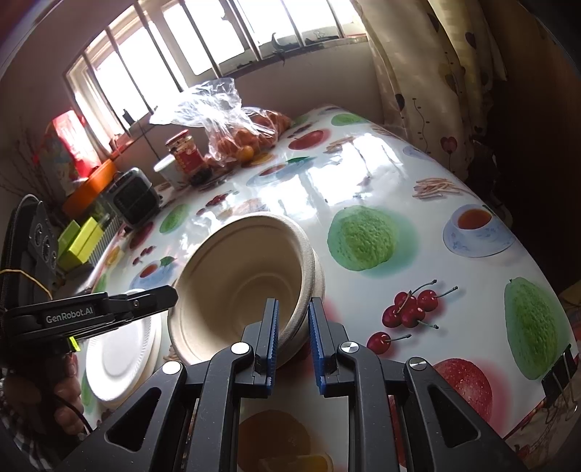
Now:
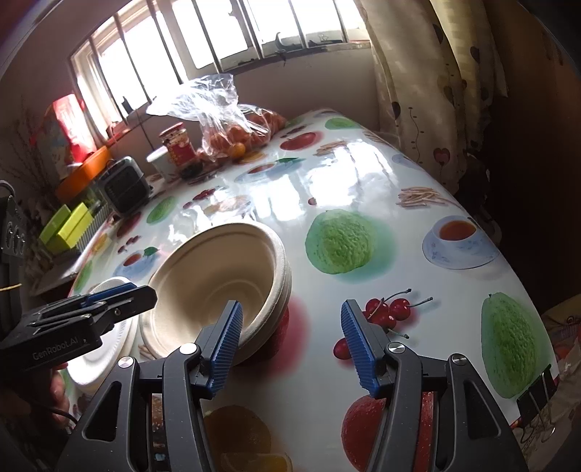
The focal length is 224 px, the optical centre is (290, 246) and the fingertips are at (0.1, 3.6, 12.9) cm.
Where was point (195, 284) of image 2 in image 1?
[221, 283]
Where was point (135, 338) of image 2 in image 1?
[160, 351]
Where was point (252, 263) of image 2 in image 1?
[277, 256]
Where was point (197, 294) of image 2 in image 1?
[224, 292]
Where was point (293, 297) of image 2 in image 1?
[326, 293]
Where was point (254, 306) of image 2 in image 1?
[283, 301]
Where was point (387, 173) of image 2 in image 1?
[400, 166]
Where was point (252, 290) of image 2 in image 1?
[280, 284]
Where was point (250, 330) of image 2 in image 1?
[290, 327]
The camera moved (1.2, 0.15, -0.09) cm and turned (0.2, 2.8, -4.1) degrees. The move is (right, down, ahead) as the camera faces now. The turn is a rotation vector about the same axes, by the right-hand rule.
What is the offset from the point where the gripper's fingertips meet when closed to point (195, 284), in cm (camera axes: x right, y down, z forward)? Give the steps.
Same point in image 1: (221, 283)
Lens distortion: too large to triangulate
Depth by eye ≈ 19.6 cm
Right of the camera ≈ -8.9 cm
Down from the camera ≈ 3.5 cm
Offset = (right, down, depth) − fingertips = (-8.9, 3.5, 19.6) − (0.1, 3.6, 12.9) = (-9.0, -0.1, 6.7) cm
Between the fingers? no
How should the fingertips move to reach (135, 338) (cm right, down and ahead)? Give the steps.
Same point in image 1: (160, 351)
Lens distortion: too large to triangulate
Depth by eye ≈ 20.2 cm
Right of the camera ≈ -18.2 cm
Down from the camera ≈ 10.8 cm
Offset = (right, down, depth) − fingertips = (-18.2, 10.8, 20.2) − (0.1, 3.6, 12.9) = (-18.3, 7.2, 7.3) cm
Between the fingers? no
